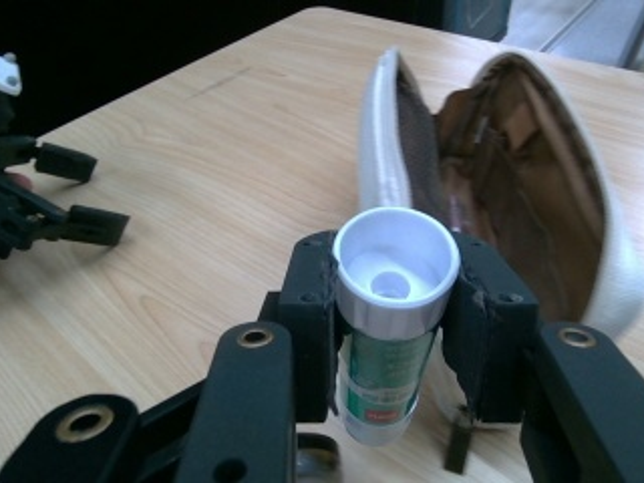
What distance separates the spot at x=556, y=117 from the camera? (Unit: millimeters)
203 millimeters
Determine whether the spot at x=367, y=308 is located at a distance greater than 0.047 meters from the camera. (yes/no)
Yes
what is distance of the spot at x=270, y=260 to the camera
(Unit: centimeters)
30 centimeters
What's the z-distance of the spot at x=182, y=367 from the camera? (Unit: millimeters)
250 millimeters
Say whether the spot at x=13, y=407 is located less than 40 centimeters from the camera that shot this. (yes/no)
Yes
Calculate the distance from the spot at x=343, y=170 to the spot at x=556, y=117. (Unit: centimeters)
18 centimeters
